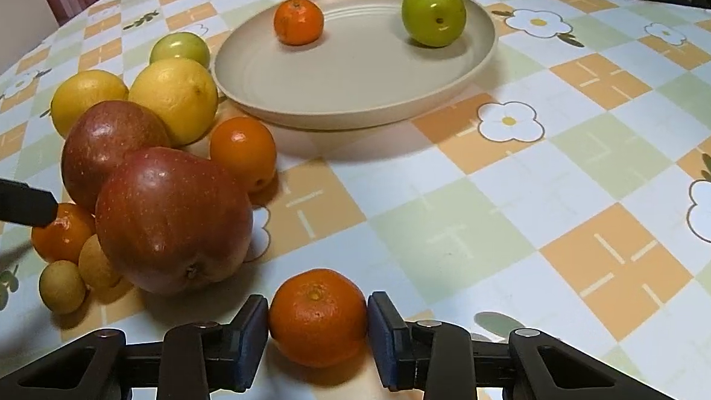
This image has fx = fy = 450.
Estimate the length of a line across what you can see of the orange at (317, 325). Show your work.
Physical size ≈ 3.2 cm
Opposite edges: (317, 269), (317, 367)
Size in the image = 367 − 269 = 98 px
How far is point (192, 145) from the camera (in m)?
0.283
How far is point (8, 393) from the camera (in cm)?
5.8
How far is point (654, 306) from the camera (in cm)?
14.6
